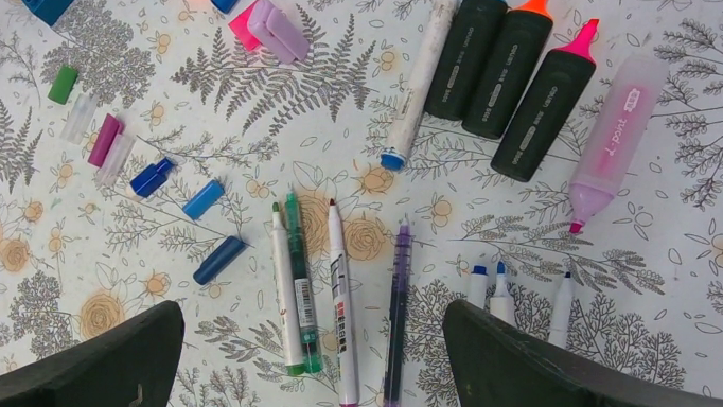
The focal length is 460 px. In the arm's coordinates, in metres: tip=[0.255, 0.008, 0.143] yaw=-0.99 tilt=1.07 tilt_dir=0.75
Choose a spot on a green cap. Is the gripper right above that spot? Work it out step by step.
Green cap: at (65, 78)
Going straight down, the gripper lands at: (382, 319)
Error right in the picture: about -0.256 m
Error up in the picture: about 0.203 m
Picture right, in the arm's axes = (cos(yaw), sin(yaw)) = (cos(-0.99), sin(-0.99)) = (0.549, -0.836)
Picture up, in the arm's axes = (-sin(yaw), cos(yaw)) = (0.836, 0.549)
Move = error right * picture right + error up * picture up = -0.256 * (0.549, -0.836) + 0.203 * (0.836, 0.549) = (0.029, 0.325) m
Goal = tip + move = (0.255, 0.008) + (0.029, 0.325) = (0.284, 0.333) m
Distance to move = sqrt(0.029^2 + 0.325^2) = 0.326 m
Lined up (within 0.02 m)? 0.326 >= 0.02, so no
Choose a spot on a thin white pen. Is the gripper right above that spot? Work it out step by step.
Thin white pen: at (562, 310)
Going straight down, the gripper lands at: (382, 319)
Error right in the picture: about 0.100 m
Error up in the picture: about 0.004 m
Picture right, in the arm's axes = (cos(yaw), sin(yaw)) = (cos(-0.99), sin(-0.99)) = (0.549, -0.836)
Picture up, in the arm's axes = (-sin(yaw), cos(yaw)) = (0.836, 0.549)
Move = error right * picture right + error up * picture up = 0.100 * (0.549, -0.836) + 0.004 * (0.836, 0.549) = (0.058, -0.081) m
Goal = tip + move = (0.255, 0.008) + (0.058, -0.081) = (0.313, -0.073) m
Distance to move = sqrt(0.058^2 + (-0.081)^2) = 0.100 m
Lined up (within 0.02 m)? 0.100 >= 0.02, so no
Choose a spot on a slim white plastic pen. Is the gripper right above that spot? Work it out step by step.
Slim white plastic pen: at (405, 124)
Going straight down, the gripper lands at: (382, 319)
Error right in the picture: about 0.021 m
Error up in the picture: about 0.117 m
Picture right, in the arm's axes = (cos(yaw), sin(yaw)) = (cos(-0.99), sin(-0.99)) = (0.549, -0.836)
Picture up, in the arm's axes = (-sin(yaw), cos(yaw)) = (0.836, 0.549)
Move = error right * picture right + error up * picture up = 0.021 * (0.549, -0.836) + 0.117 * (0.836, 0.549) = (0.109, 0.047) m
Goal = tip + move = (0.255, 0.008) + (0.109, 0.047) = (0.364, 0.055) m
Distance to move = sqrt(0.109^2 + 0.047^2) = 0.119 m
Lined up (within 0.02 m)? 0.119 >= 0.02, so no
